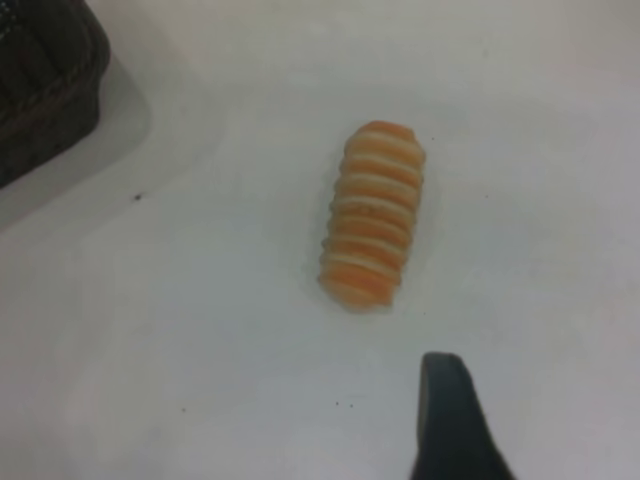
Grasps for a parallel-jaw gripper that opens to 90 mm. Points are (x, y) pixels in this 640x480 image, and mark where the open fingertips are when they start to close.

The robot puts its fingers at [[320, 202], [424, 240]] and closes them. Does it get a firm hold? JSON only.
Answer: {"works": true}

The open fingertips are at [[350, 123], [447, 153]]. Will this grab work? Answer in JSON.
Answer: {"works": false, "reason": "slips"}

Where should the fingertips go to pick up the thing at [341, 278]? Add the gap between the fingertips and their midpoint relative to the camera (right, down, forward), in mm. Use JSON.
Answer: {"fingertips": [[317, 207], [428, 226]], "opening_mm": 85, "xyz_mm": [44, -21, 458]}

